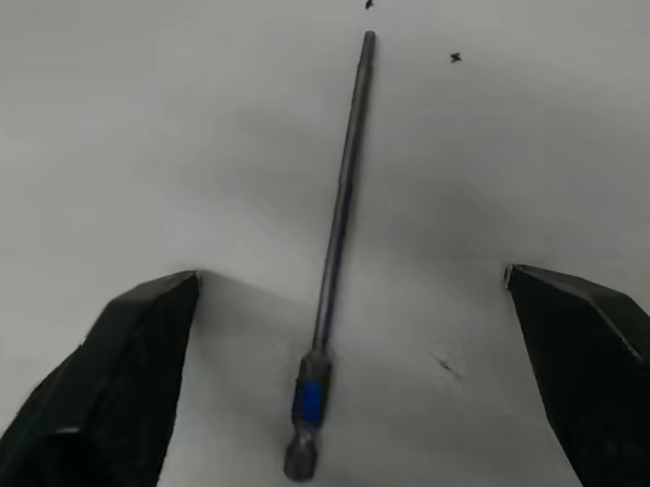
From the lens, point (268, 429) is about ten centimetres away.
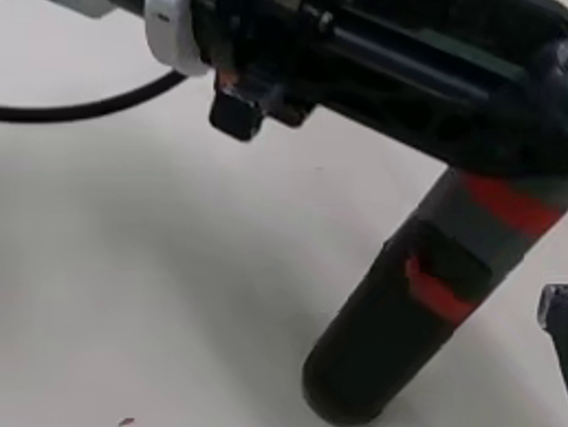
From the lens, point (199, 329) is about thirty-two centimetres away.
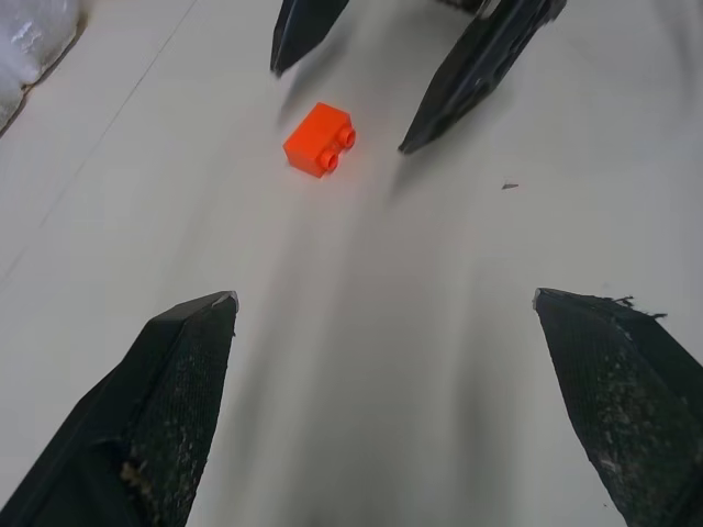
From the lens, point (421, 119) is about fifteen centimetres away.
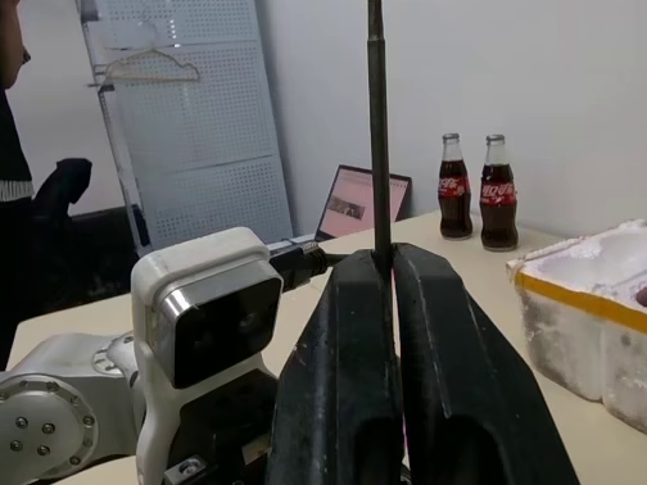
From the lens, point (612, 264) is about forty-four centimetres away.
